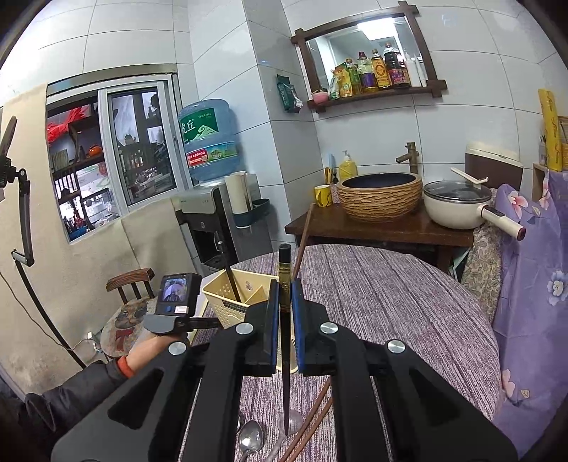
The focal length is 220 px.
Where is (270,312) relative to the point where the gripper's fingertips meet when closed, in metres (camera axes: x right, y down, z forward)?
(-0.006, -0.003, -0.046)

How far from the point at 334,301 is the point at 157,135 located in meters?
1.200

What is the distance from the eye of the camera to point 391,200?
0.714 meters

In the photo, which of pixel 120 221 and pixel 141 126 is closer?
pixel 120 221

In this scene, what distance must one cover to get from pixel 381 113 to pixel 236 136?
2.492 ft

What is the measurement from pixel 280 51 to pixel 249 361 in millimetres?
1321

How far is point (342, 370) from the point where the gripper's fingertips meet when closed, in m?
0.079

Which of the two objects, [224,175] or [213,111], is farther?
[224,175]

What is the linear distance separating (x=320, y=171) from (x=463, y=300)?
104.9 centimetres

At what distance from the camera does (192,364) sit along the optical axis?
57 millimetres

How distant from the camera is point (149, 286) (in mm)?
794

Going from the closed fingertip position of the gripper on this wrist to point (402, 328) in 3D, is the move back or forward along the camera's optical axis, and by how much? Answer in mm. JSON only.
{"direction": "forward", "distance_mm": 201}

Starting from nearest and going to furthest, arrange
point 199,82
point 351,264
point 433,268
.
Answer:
1. point 433,268
2. point 351,264
3. point 199,82

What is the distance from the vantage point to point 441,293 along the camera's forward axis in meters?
0.373

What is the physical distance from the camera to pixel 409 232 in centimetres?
66.2

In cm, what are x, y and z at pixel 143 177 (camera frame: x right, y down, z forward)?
(-75.1, -27.9, 97.2)

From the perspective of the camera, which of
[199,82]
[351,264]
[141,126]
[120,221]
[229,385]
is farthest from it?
[199,82]

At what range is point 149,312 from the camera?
69.3 cm

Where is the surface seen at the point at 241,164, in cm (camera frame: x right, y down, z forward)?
(-21.3, -33.5, 106.2)

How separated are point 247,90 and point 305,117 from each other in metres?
0.371

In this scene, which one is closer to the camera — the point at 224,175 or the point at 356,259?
the point at 356,259

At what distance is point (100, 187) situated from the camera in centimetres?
83.6

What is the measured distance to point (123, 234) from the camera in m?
0.840

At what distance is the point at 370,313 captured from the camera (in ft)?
1.287

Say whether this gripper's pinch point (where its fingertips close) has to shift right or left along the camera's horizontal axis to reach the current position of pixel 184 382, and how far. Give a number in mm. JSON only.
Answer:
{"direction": "left", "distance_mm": 31}

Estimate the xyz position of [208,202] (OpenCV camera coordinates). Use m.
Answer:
(-0.320, -0.116, 0.892)

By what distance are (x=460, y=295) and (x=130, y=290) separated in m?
1.203
